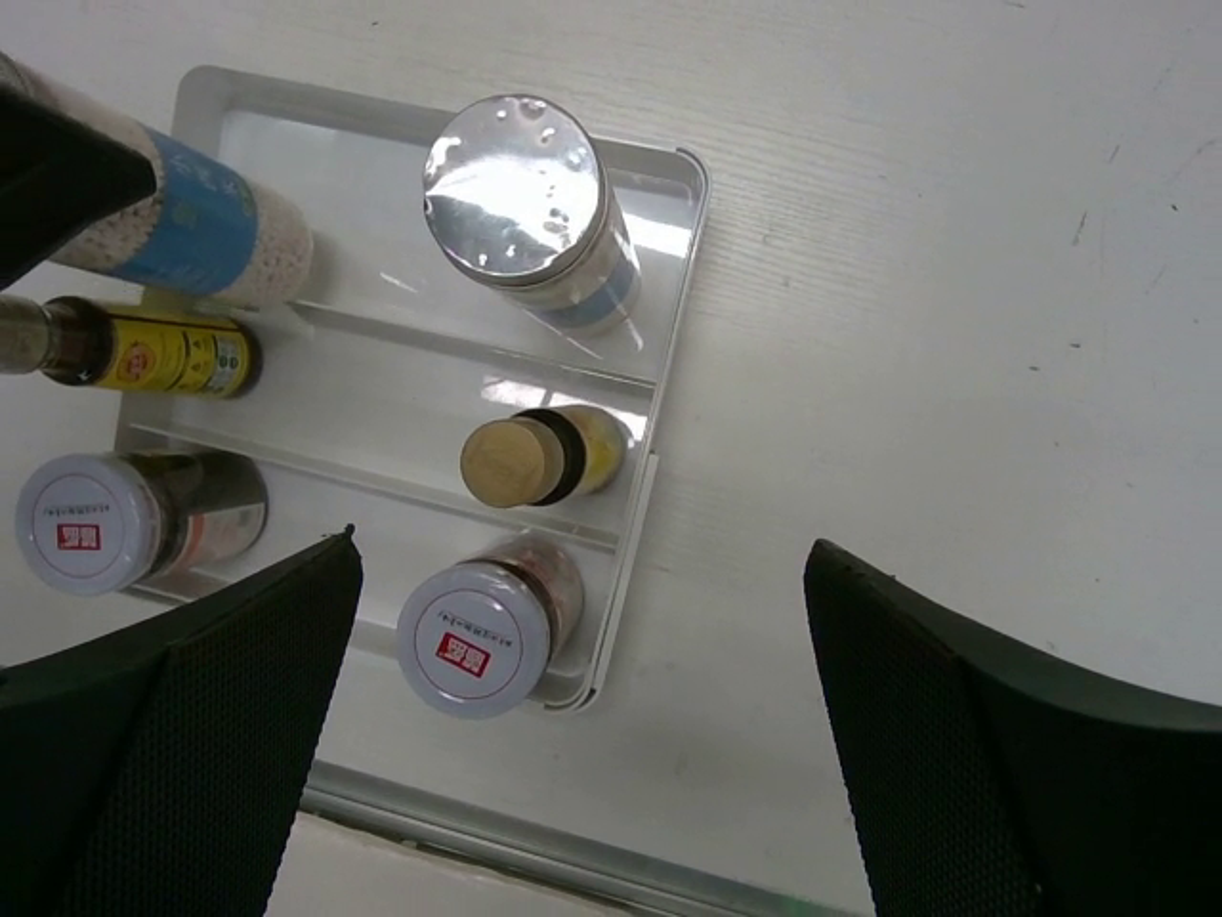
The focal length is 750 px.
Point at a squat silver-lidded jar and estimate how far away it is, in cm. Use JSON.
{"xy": [524, 214], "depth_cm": 22.9}
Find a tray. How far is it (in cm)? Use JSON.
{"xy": [396, 354], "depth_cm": 39.1}
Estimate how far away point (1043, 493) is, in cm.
36.6
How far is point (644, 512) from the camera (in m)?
0.351
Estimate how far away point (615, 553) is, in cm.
38.4
